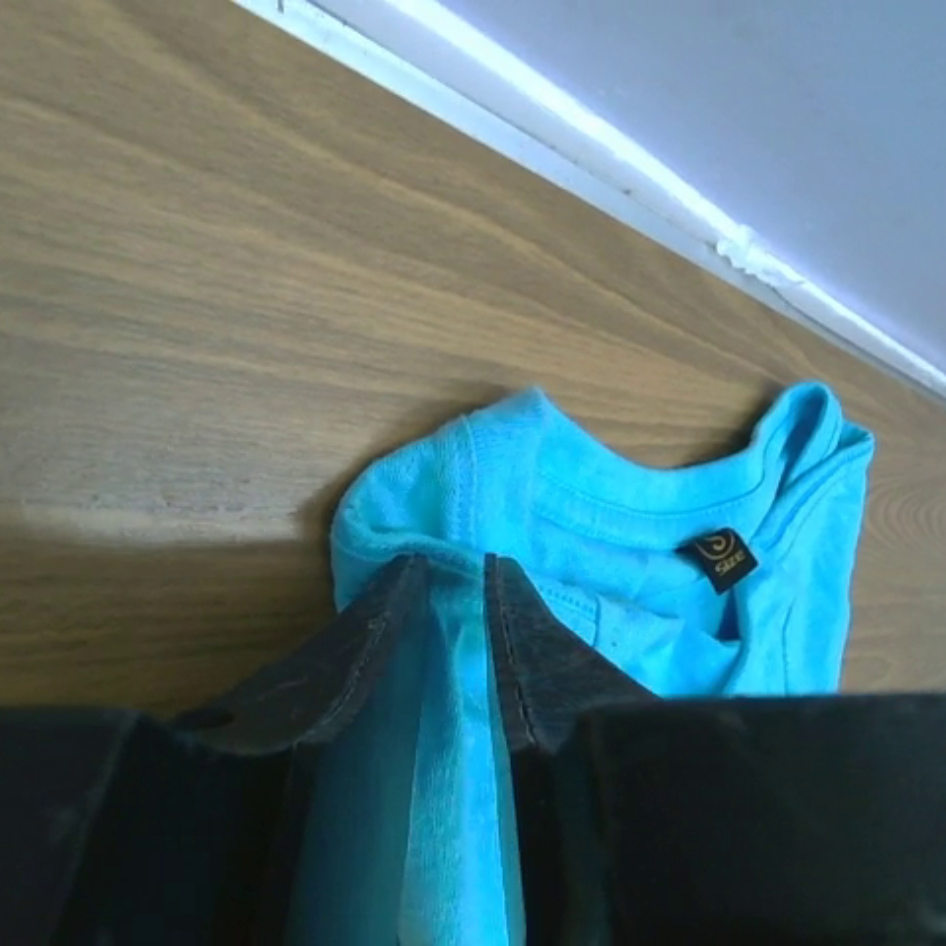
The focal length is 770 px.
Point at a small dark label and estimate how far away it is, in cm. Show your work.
Location: (718, 552)
Opposite edges: (701, 537), (742, 577)
Size in the image = sqrt((742 - 701)**2 + (577 - 537)**2) = 57 px
Physical size ~ 1.7 cm
Depth = focal length * physical size / size in the image = 770 * 1.7 / 57 = 23.0 cm
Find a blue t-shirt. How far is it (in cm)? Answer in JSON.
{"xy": [511, 481], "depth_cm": 15.9}
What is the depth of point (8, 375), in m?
0.104
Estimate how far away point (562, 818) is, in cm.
4.2
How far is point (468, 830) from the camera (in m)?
0.150
